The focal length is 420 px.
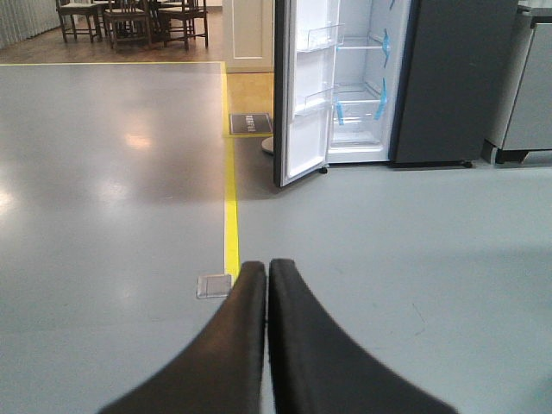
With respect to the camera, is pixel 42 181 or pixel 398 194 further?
pixel 42 181

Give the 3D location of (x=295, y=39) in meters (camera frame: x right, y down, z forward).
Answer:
(0.118, -0.601, 1.714)

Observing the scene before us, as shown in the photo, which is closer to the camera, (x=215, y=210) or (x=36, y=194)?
(x=215, y=210)

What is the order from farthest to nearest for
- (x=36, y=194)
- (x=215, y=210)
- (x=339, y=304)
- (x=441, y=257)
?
(x=36, y=194) → (x=215, y=210) → (x=441, y=257) → (x=339, y=304)

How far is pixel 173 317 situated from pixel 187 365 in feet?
4.469

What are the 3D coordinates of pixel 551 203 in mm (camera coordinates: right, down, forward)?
(1312, 65, 1972)

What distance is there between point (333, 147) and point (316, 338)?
230.7cm

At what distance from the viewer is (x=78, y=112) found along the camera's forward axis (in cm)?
326.7

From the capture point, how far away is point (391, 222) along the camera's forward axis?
1835mm

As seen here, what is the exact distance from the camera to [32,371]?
3.861ft

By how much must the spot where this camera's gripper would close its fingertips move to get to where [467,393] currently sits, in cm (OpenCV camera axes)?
(51.9, 49.7, 98.4)

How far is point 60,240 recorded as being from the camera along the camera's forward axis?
1739 millimetres

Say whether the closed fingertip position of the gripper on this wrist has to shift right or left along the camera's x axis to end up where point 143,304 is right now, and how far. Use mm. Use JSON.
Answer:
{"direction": "left", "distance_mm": 400}

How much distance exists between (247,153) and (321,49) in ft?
2.821

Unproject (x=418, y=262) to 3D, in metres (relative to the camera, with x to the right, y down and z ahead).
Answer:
(0.565, 0.273, 1.586)

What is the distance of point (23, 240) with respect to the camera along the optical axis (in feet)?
5.721

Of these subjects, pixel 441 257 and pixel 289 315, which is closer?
pixel 289 315

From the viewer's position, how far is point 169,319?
1.341m

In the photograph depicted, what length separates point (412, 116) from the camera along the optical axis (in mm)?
2171

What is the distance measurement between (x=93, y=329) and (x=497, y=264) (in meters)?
1.407

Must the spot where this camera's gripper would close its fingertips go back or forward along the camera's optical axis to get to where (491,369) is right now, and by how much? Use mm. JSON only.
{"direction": "forward", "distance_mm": 1046}

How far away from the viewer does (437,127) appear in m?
2.210

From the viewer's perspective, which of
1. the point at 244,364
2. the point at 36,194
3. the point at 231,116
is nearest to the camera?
the point at 244,364

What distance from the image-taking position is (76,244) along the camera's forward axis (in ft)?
5.617

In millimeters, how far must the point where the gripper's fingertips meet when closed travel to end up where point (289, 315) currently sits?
33

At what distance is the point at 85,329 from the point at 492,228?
5.206 feet

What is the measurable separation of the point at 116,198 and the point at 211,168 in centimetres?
53.5
